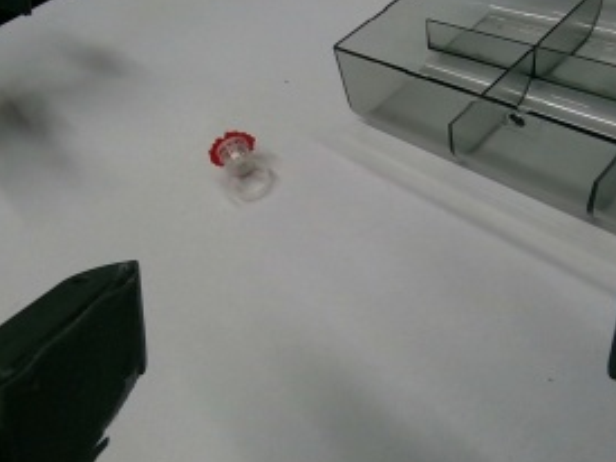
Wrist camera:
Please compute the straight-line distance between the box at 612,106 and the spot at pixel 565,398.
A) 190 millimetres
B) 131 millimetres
B
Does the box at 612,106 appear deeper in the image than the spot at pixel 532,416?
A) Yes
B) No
A
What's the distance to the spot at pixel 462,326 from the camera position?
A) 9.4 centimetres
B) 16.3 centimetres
B
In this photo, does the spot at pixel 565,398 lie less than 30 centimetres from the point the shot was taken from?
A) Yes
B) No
A
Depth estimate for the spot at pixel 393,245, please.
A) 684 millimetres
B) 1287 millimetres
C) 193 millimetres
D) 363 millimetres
C
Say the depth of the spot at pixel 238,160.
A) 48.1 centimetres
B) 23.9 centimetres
B
